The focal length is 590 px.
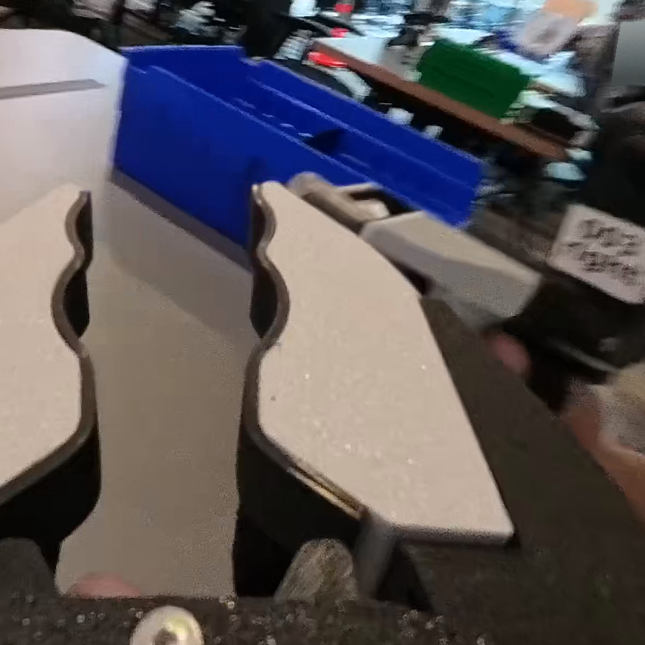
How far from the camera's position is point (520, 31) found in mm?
2537

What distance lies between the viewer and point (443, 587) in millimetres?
66

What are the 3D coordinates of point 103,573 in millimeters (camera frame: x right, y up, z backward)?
(-86, -94, -230)

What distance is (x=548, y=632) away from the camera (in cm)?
6.5

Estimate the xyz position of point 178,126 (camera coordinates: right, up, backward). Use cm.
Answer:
(-11.5, 15.8, -44.3)

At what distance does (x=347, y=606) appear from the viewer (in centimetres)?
5.8

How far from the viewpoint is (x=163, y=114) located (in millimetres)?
442

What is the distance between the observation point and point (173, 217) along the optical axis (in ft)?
1.536

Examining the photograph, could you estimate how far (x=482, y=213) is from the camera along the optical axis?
127.59 inches

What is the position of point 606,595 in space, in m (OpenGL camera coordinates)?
(0.025, -0.024, -0.069)

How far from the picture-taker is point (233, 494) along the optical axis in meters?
0.292

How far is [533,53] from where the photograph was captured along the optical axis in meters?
2.480
